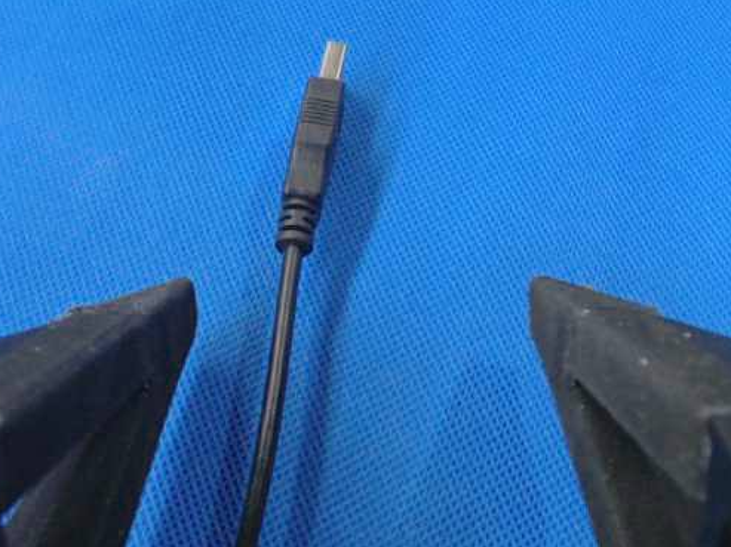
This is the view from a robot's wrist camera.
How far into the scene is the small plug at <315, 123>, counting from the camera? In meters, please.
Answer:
about 0.177 m
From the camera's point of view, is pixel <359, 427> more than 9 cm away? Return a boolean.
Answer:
true
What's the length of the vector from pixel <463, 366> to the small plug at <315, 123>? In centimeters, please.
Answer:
about 5.2 cm
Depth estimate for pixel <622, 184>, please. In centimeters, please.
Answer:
about 19.3 cm
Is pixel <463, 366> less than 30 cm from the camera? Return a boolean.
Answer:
true
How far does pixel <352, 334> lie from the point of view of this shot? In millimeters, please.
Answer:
about 177 mm
